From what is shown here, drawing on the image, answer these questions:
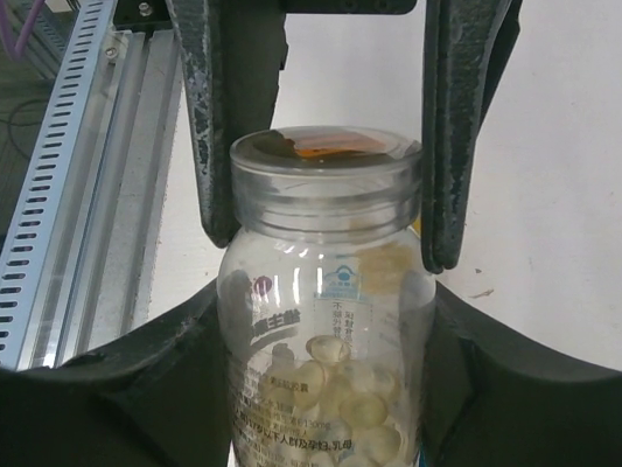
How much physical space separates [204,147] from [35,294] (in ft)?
1.039

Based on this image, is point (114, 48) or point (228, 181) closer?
point (228, 181)

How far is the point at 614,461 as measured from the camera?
0.147ft

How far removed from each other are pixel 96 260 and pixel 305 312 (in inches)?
12.14

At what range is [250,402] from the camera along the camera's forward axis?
0.098 meters

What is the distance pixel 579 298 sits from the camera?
0.290 meters

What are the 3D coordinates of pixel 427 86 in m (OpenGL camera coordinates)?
(0.022, 0.027, -0.082)

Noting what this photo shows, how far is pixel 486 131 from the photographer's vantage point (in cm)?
35.1

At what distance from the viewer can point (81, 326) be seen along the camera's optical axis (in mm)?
331

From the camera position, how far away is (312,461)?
0.316 feet

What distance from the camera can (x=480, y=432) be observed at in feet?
0.245

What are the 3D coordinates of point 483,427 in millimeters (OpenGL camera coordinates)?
(28, -32, -73)

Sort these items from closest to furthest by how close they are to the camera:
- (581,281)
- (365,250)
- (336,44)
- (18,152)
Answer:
(365,250) < (581,281) < (336,44) < (18,152)

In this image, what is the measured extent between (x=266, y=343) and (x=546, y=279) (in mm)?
266

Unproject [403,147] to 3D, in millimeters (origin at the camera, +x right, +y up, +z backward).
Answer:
(19, 17, -90)

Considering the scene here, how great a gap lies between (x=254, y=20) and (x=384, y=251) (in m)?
0.063

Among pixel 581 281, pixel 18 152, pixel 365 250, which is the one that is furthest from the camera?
pixel 18 152

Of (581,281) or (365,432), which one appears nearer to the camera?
(365,432)

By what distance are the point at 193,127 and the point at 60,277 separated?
0.308 meters

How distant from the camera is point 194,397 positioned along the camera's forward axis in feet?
0.295

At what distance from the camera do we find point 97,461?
60 millimetres

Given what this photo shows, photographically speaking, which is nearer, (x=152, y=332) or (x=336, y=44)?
(x=152, y=332)

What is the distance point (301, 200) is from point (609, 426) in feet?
0.185
